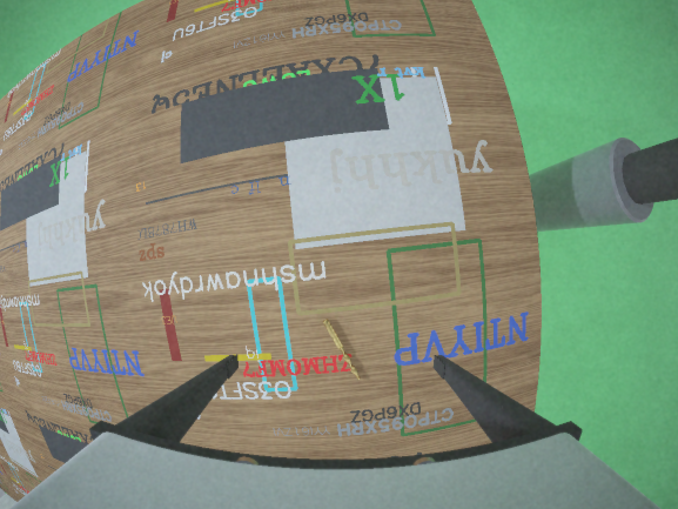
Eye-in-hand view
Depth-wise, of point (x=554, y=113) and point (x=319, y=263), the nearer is point (x=319, y=263).
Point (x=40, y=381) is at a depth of 23.2 centimeters.
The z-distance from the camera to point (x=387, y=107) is 22.0 centimeters.
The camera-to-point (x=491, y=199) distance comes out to 21.9 centimeters.
